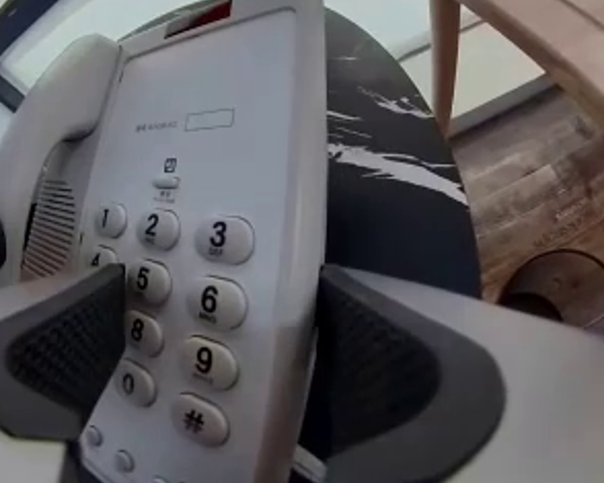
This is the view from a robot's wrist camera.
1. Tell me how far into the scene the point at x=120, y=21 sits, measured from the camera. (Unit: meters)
0.612 m.
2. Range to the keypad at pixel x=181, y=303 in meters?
0.098 m.
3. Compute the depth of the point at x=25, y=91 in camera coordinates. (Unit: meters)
0.714 m.
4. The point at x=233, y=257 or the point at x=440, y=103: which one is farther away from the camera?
The point at x=440, y=103.
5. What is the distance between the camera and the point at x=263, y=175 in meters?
0.094 m.
